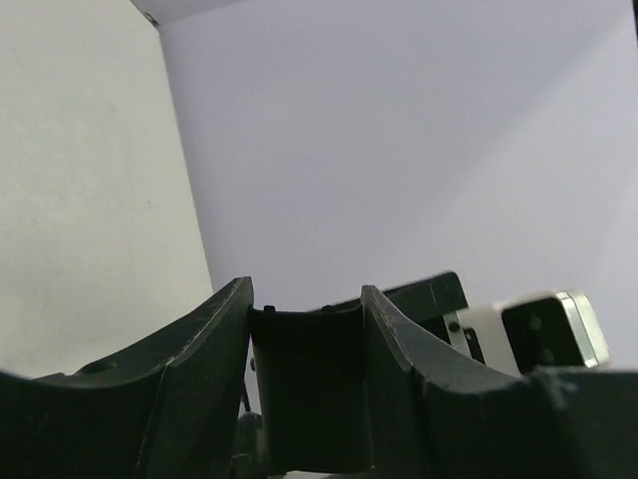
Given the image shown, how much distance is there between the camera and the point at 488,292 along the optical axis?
2.666 feet

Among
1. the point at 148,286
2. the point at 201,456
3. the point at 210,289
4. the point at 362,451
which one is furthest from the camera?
the point at 210,289

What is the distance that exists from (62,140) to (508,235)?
0.76 meters

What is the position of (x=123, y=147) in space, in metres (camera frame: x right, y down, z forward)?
(-0.281, -0.133, 0.595)

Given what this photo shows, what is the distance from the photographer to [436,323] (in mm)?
234

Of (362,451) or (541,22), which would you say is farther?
(541,22)

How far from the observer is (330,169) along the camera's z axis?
82.9 centimetres

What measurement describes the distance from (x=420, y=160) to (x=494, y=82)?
0.695 feet

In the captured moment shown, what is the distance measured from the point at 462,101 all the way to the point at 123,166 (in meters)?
0.63

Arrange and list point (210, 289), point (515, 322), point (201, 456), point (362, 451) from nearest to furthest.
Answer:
point (201, 456), point (362, 451), point (515, 322), point (210, 289)

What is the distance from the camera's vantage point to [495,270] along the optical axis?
2.668 ft

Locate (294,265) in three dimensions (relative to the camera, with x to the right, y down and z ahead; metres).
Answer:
(-0.048, 0.052, 0.827)

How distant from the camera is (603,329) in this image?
2.595 feet

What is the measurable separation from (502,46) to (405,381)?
35.91 inches

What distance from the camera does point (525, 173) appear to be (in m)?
0.81

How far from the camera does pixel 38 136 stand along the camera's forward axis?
427 mm

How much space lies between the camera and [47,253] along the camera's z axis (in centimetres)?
40.3

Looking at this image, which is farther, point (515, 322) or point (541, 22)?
point (541, 22)

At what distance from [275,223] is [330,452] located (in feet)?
2.29

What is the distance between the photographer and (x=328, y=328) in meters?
0.14

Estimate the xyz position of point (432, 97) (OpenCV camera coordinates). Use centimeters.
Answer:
(22.5, -28.1, 82.0)

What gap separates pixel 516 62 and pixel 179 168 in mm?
686

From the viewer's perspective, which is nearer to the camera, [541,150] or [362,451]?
[362,451]
